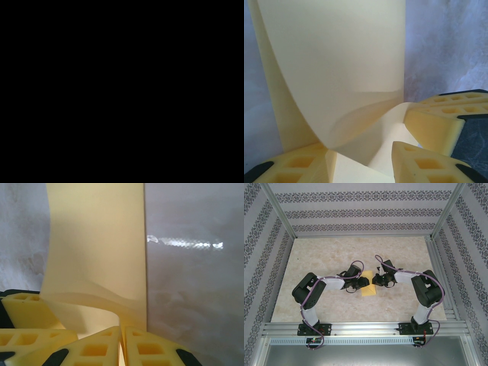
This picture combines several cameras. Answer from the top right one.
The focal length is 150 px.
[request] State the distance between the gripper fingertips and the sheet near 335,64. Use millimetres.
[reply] 53 millimetres.
